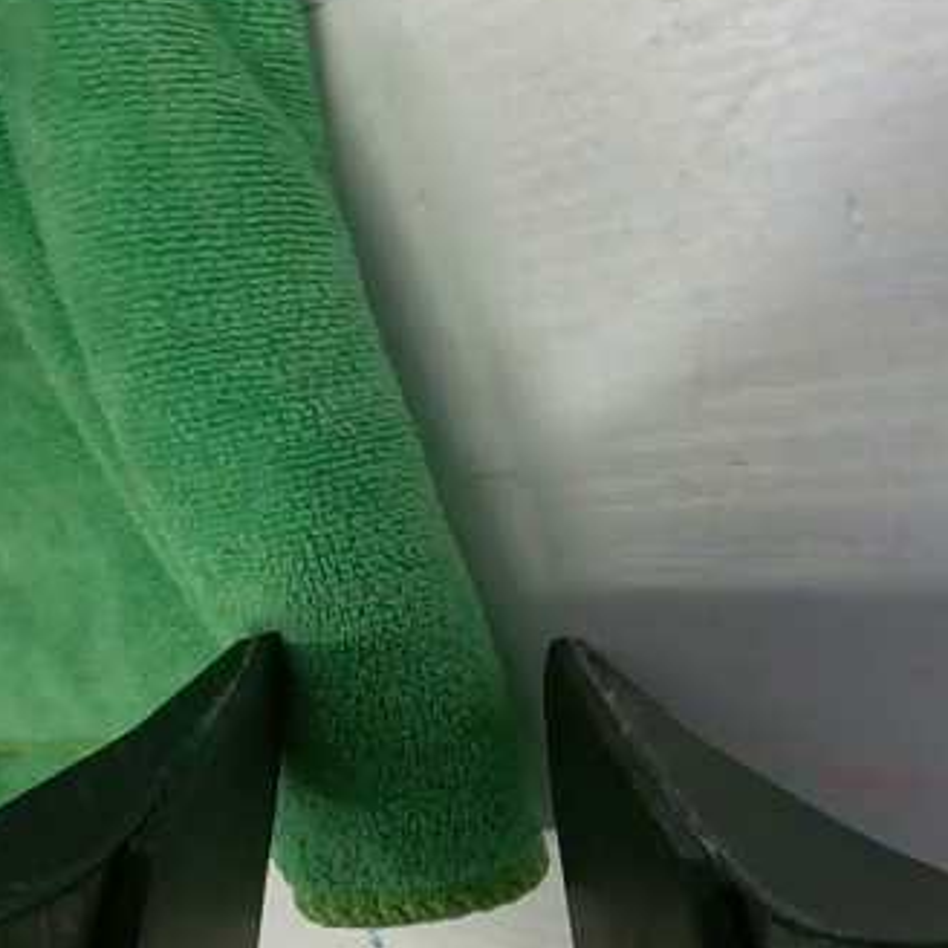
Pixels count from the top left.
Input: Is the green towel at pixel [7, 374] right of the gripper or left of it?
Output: Left
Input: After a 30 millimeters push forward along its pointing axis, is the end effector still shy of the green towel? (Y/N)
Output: Y
